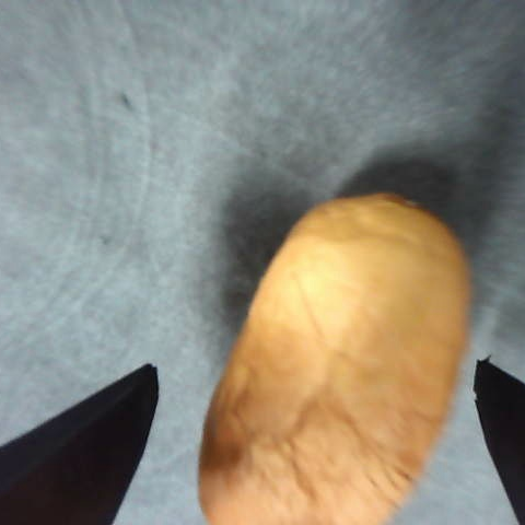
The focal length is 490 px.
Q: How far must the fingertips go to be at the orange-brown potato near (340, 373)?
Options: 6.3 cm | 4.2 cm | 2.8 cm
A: 2.8 cm
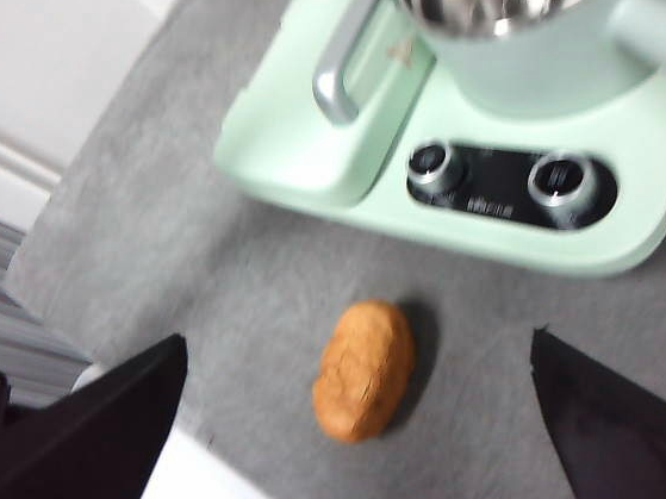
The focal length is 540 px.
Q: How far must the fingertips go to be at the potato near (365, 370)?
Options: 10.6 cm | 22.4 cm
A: 22.4 cm
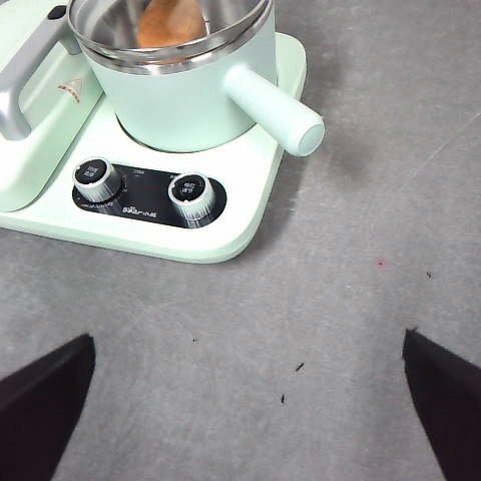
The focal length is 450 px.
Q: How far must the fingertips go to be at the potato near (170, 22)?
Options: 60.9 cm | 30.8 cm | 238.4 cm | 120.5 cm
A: 30.8 cm
